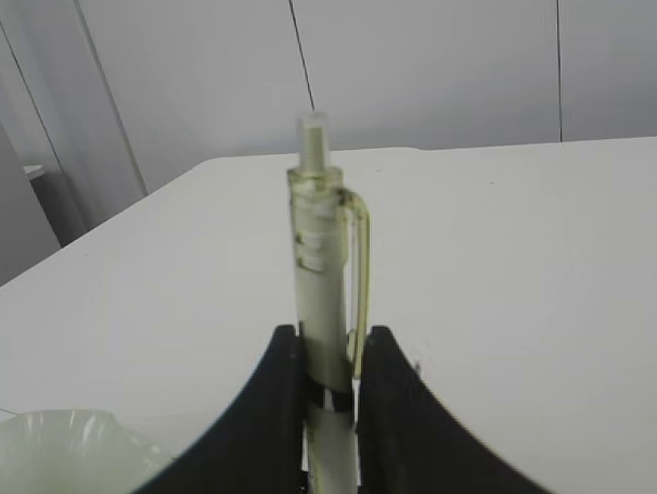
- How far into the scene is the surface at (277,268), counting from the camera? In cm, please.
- 58.0cm
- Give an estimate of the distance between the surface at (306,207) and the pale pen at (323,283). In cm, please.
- 1.6cm
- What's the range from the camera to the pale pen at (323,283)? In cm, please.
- 10.8cm
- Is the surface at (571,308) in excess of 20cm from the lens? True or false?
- true
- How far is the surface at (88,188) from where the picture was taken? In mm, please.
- 1429mm
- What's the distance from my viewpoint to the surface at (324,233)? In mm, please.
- 105mm
